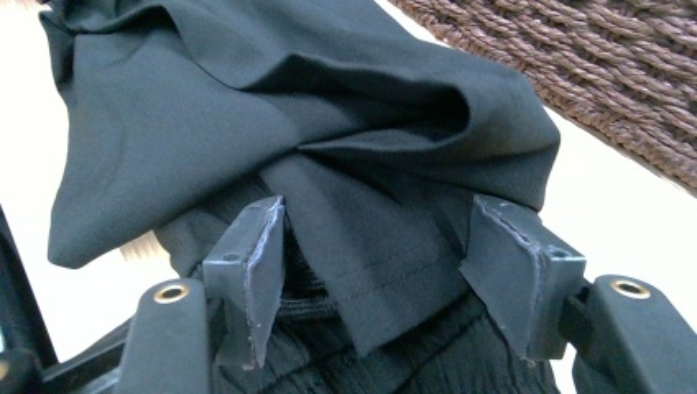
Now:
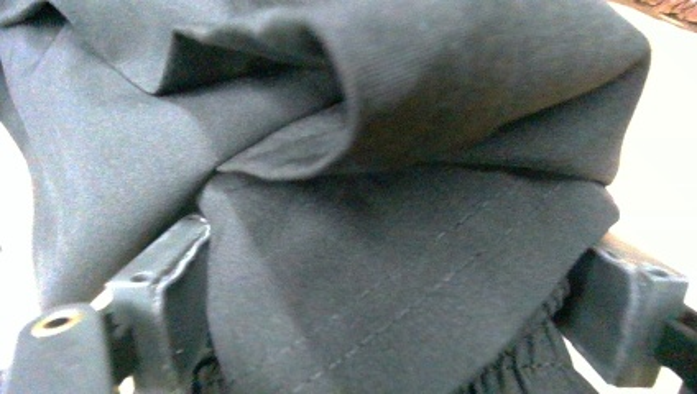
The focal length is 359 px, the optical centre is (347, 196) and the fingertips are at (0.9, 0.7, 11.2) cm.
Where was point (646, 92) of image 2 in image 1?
[557, 159]
